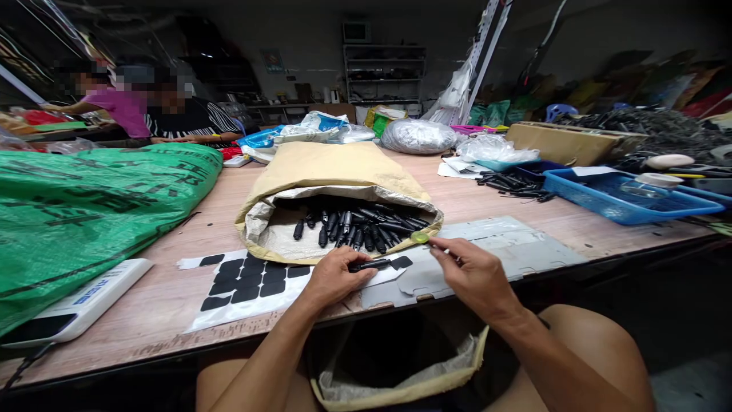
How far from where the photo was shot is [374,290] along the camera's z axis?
29.1 centimetres

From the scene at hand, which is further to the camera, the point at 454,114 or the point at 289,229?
the point at 454,114

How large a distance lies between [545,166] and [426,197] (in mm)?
575

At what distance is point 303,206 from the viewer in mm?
512

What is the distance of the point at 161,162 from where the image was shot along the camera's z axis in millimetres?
554

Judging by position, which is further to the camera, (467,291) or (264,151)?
(264,151)

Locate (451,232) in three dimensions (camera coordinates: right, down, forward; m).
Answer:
(0.192, 0.085, 0.411)

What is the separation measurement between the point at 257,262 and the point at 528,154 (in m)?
0.932

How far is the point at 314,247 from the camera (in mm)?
372

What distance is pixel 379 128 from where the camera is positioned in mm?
1215

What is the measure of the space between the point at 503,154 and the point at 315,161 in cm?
69.3

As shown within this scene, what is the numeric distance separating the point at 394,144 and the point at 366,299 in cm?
90.4

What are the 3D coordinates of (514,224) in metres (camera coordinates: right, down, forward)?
(0.359, 0.064, 0.436)

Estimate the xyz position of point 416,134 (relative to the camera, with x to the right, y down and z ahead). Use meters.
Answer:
(0.235, -0.451, 0.859)

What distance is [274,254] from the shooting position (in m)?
0.337

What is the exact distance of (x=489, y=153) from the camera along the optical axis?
0.683m

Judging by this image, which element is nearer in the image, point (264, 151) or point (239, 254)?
point (239, 254)

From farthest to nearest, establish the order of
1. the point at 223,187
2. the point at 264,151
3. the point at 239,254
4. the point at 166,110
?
the point at 166,110 > the point at 264,151 > the point at 223,187 > the point at 239,254

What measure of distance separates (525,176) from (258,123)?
4.068 metres

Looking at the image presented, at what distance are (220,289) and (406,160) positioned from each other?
0.863m

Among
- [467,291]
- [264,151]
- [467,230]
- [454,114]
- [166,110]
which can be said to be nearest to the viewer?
[467,291]

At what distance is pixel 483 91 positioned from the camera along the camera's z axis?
3.568 metres

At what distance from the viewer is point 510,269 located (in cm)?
32.4
